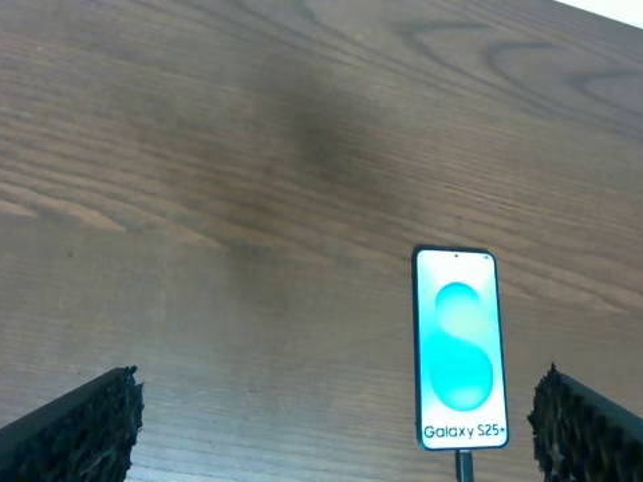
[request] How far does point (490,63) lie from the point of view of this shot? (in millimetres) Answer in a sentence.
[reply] The z-distance from the camera to point (490,63) is 442 millimetres.
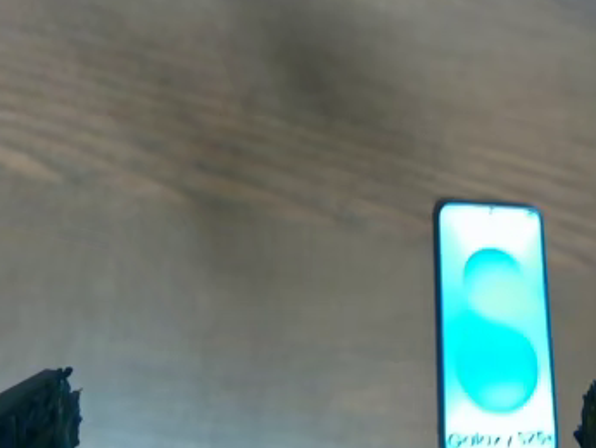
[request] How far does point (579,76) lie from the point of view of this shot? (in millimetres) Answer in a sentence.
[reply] The z-distance from the camera to point (579,76) is 409 millimetres.
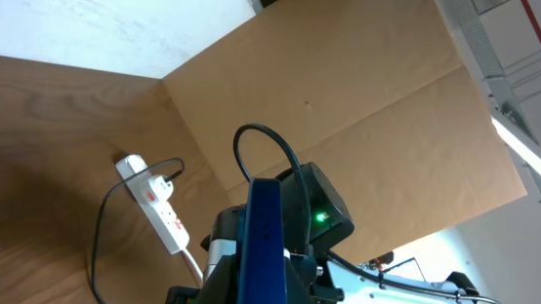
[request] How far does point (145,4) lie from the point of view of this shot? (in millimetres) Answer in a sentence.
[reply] The z-distance from the camera to point (145,4) is 552 millimetres.
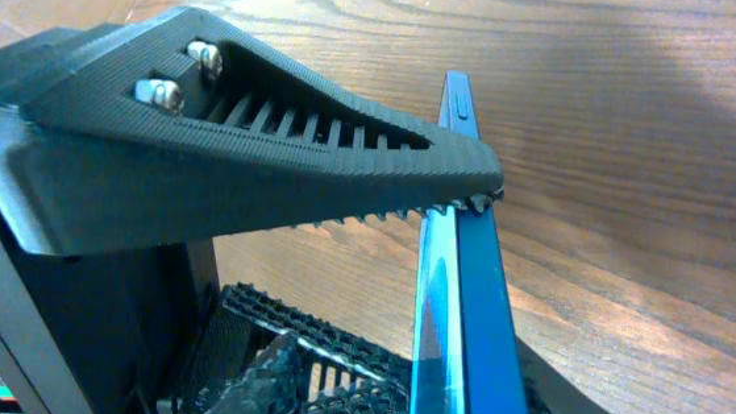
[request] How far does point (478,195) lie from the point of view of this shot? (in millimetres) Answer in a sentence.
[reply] The z-distance from the camera to point (478,195) is 80 millimetres.
